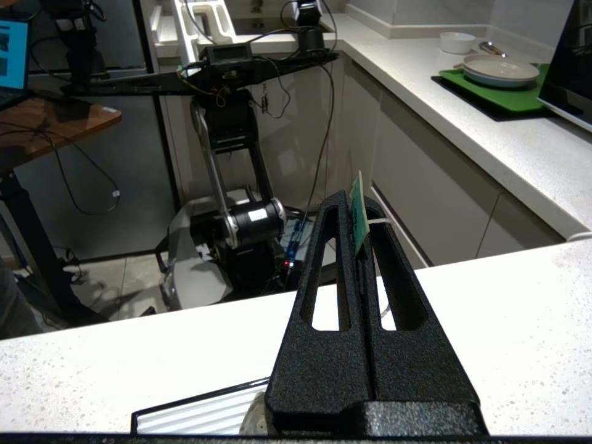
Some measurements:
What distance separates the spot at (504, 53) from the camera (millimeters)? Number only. 1352
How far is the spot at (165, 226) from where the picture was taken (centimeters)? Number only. 178.0
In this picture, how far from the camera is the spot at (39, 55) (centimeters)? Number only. 120.8
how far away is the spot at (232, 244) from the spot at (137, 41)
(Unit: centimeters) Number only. 73.1
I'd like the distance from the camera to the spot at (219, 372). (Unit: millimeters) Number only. 382
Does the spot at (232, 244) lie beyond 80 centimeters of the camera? Yes
